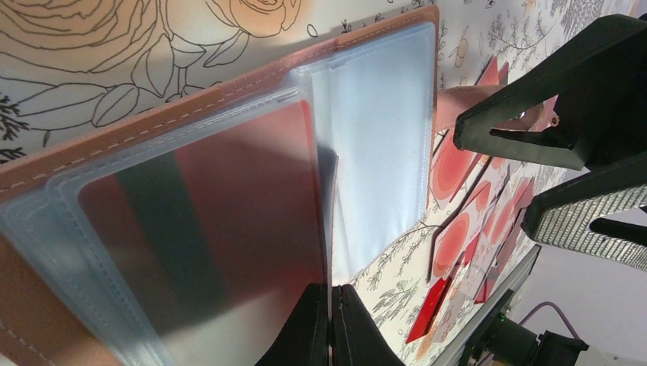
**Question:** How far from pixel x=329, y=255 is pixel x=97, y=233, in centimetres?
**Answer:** My estimate is 8.3cm.

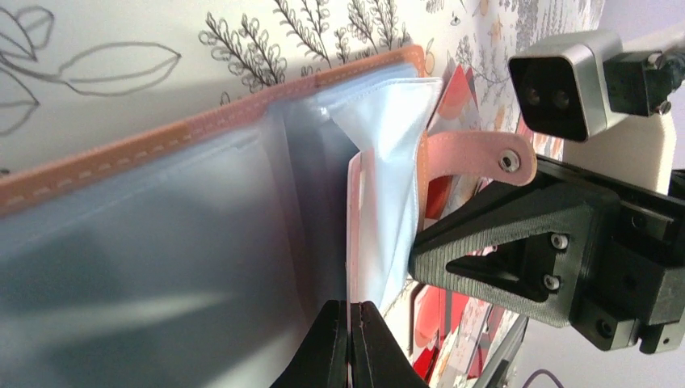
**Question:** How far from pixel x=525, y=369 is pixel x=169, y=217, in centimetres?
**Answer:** My estimate is 89.3cm.

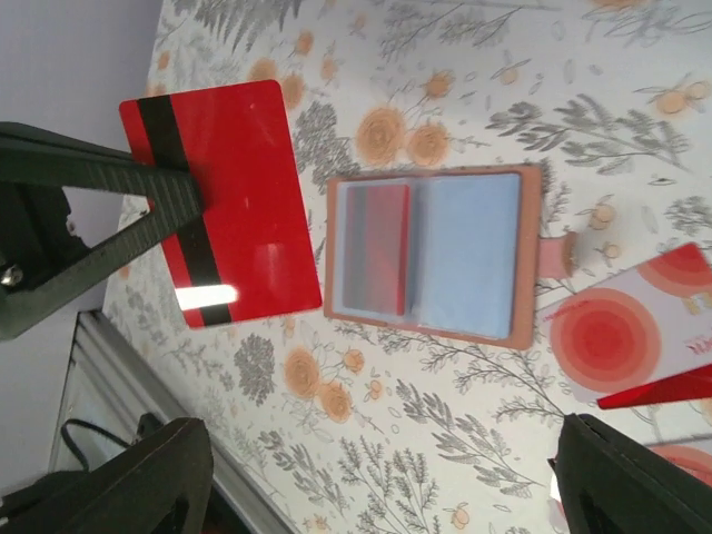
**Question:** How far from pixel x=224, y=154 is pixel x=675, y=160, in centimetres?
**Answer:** My estimate is 20.8cm.

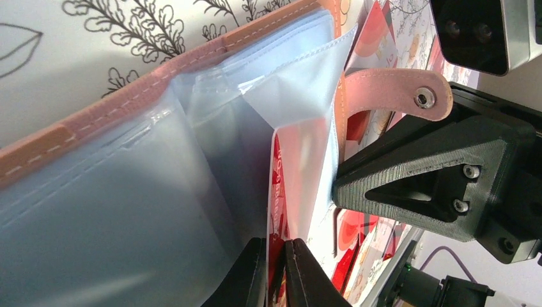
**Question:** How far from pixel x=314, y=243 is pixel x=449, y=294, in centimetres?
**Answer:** My estimate is 41.5cm.

